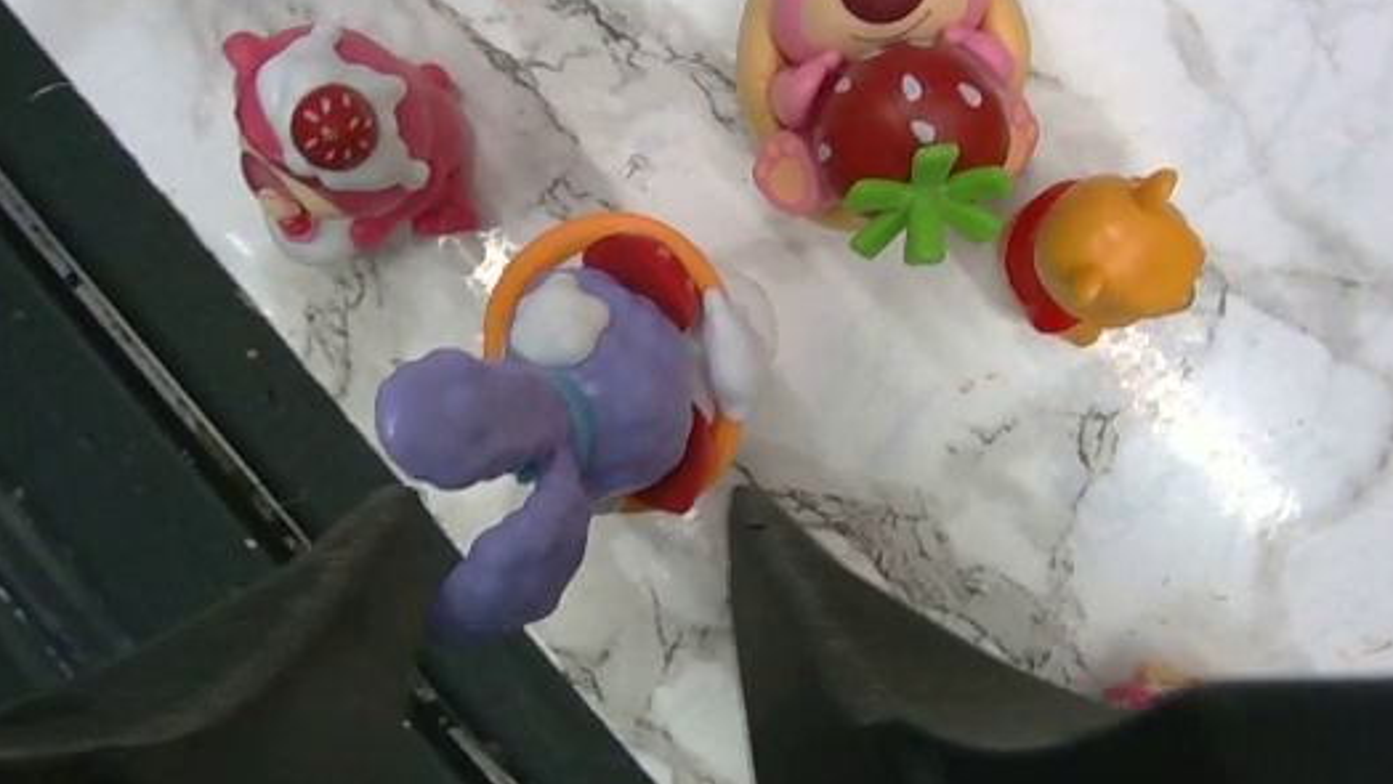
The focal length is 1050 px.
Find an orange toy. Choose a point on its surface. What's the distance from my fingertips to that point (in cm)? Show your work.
Where the fingertips would meet: pixel (573, 513), depth ~ 14.9 cm
Orange toy: pixel (1101, 256), depth ~ 16.3 cm
Ahead = object depth - fingertip depth = 16.3 - 14.9 = 1.4 cm
Right of the fingertips ~ 8.3 cm
Down from the fingertips ~ -3.8 cm
Straight-line distance = sqrt(ahead**2 + right**2 + down**2) = sqrt(1.4**2 + 8.3**2 + (-3.8)**2) = 9.2 cm
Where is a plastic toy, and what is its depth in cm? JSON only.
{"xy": [357, 142], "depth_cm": 16.3}
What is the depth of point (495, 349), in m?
0.175
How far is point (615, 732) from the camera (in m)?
0.238
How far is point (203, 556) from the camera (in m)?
0.247
